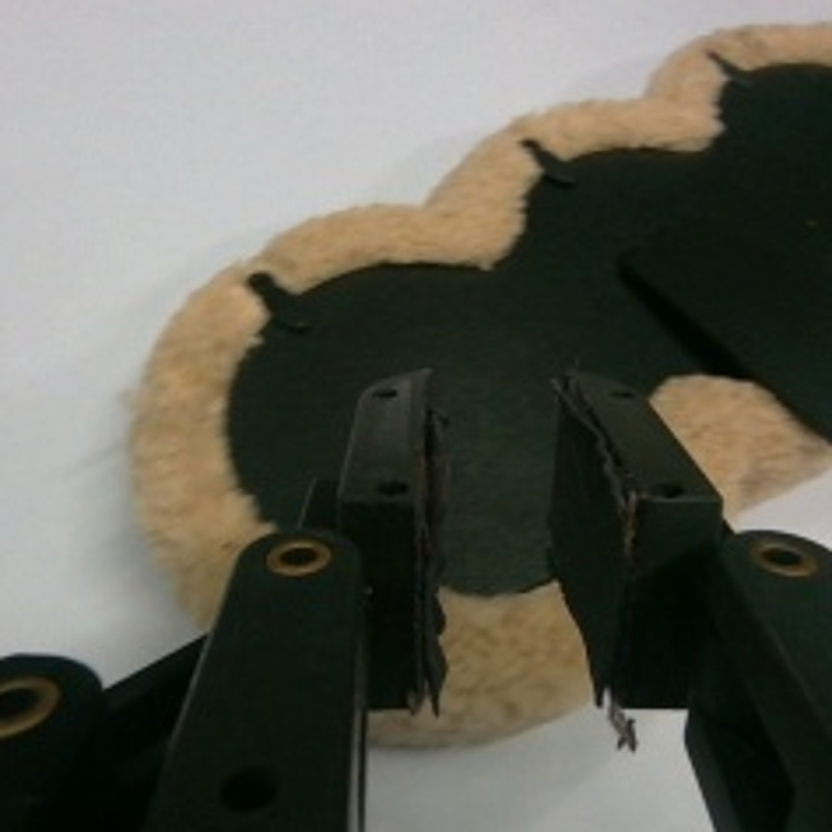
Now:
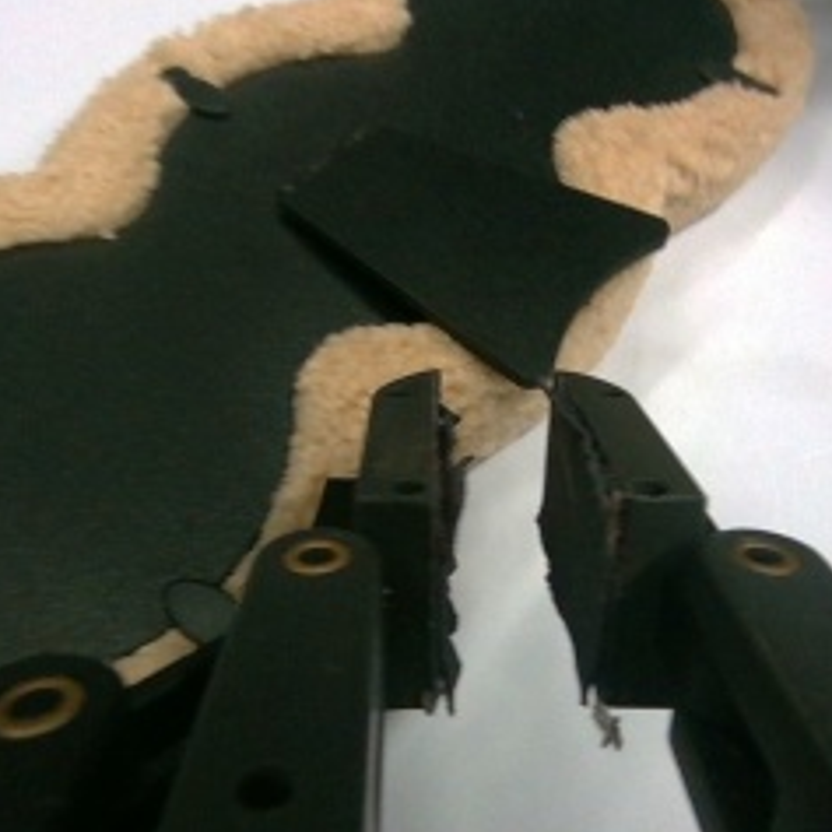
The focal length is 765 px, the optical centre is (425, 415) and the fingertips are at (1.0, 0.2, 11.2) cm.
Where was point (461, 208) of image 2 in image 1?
[777, 293]
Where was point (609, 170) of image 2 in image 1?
out of view
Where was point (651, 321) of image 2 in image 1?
out of view
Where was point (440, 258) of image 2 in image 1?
[764, 330]
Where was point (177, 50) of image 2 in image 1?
[532, 127]
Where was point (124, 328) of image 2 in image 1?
[503, 342]
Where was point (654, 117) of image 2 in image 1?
out of view
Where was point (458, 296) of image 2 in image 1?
[781, 363]
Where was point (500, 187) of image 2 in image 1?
[805, 280]
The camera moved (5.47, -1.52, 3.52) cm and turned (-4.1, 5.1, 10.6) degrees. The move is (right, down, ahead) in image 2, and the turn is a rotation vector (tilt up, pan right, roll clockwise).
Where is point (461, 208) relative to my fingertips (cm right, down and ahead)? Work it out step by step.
Match in image 1: (777, 293)
Lens distortion: small
Without the rotation = (777, 293) rotated by (4.1, -5.1, -10.6) degrees = (670, 186)
Disparity in x = 670 − 461 = 209 px
Pixels from centre = 670 − 425 = 245 px
Depth = (focal length × move right − pixels from centre × move ahead) / disparity = (765 × 5.47 − 245 × 3.52) / 209 = (4184.55 − 862.4) / 209 = 3322.15 / 209 = 15.9 cm
Right of the camera = (x − centre x) × depth / focal length = (461 − 425) × 15.9 / 765 = 0.7 cm
Down from the camera = (y − centre y) × depth / focal length = (208 − 415) × 15.9 / 765 = -4.3 cm
Offset = (right, down, depth) − fingertips = (0.7, -4.3, 15.9) − (1.0, 0.2, 11.2) = (-0.3, -4.5, 4.7) cm
If I closed now, would that point be between the fingertips? no
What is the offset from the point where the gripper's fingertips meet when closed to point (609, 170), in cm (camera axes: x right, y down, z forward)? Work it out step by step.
Match in image 1: out of view, so can't triangulate
Depth by eye ≈ 16.6 cm
Right of the camera = (x − centre x) × depth / focal length = (609 − 425) × 16.6 / 765 = 4.0 cm
Down from the camera = (y − centre y) × depth / focal length = (170 − 415) × 16.6 / 765 = -5.3 cm
Offset = (right, down, depth) − fingertips = (4.0, -5.3, 16.6) − (1.0, 0.2, 11.2) = (3.0, -5.5, 5.4) cm
If I closed now, would that point be between the fingertips? no
